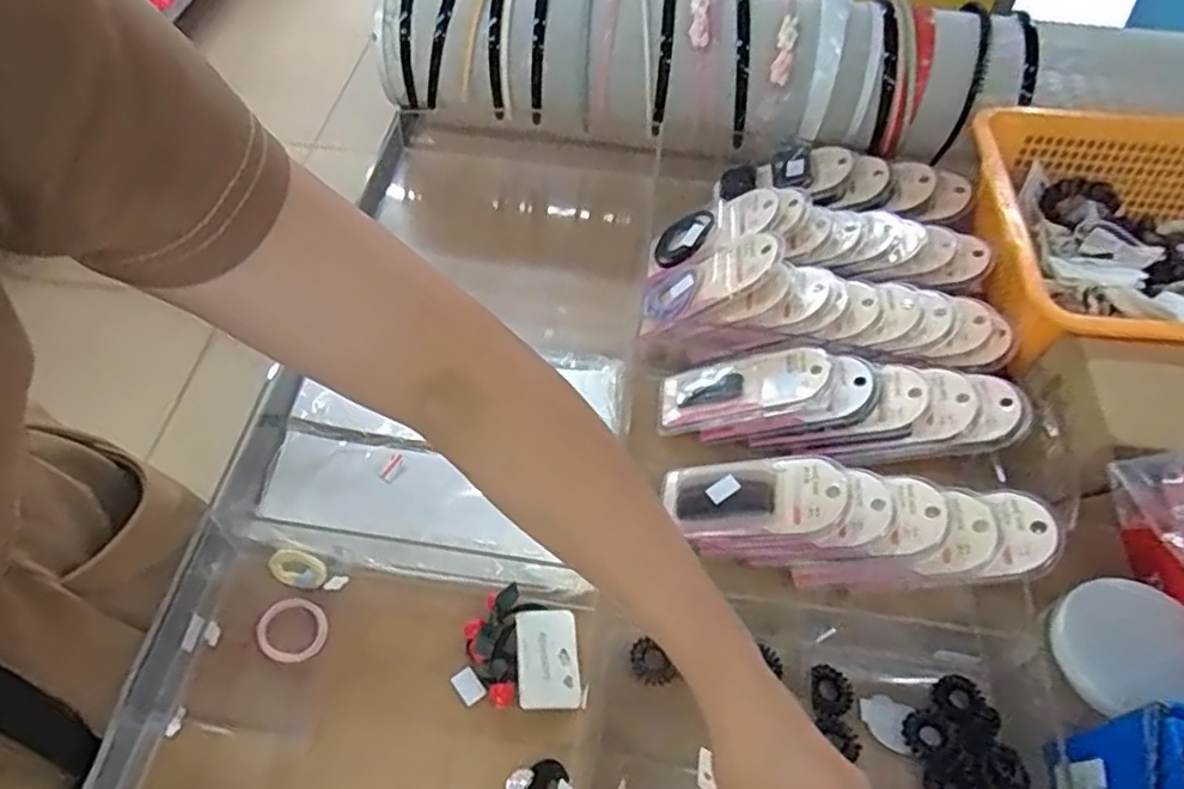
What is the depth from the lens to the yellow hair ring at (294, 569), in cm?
54.8
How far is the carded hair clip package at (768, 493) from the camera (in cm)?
55.6
